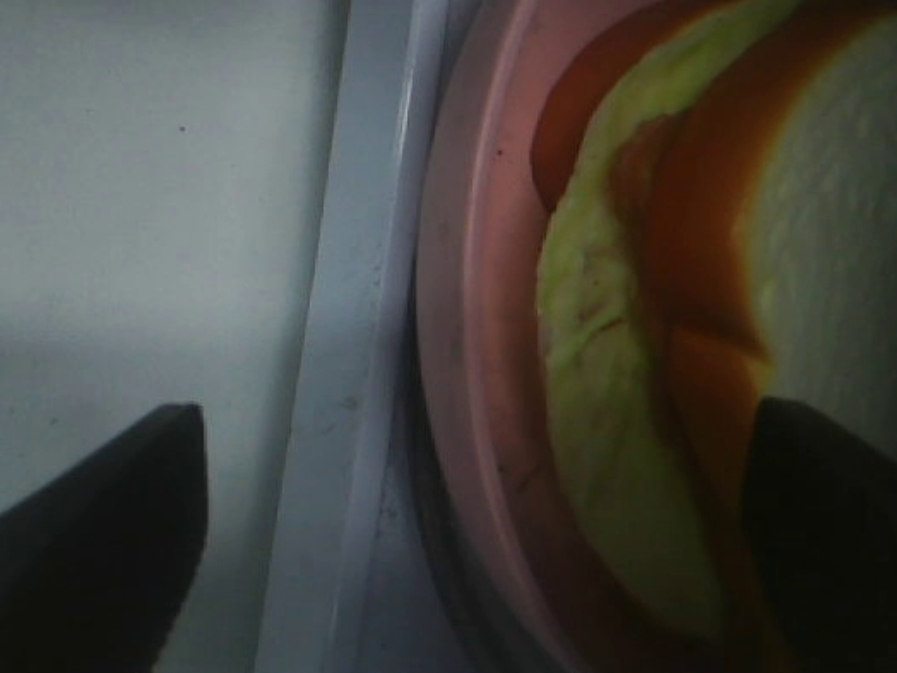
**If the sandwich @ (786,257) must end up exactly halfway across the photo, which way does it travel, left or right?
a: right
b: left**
b

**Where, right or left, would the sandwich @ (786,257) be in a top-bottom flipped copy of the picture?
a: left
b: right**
b

